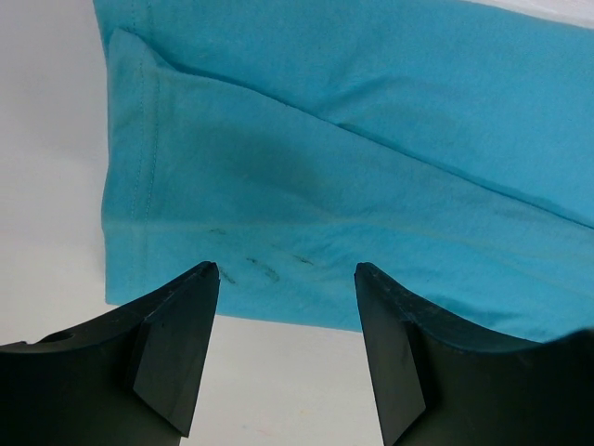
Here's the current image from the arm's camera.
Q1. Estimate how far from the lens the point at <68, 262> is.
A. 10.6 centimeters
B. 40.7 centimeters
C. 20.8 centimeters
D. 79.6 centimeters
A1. C

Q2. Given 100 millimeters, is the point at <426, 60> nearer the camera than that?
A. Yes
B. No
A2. B

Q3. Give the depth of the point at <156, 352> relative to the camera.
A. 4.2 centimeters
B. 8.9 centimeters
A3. B

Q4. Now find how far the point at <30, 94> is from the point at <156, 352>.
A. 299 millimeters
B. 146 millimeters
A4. B

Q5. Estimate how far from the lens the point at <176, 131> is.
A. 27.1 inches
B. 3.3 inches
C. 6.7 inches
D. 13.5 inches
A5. C

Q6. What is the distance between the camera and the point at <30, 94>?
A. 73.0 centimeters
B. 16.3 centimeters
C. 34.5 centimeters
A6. B

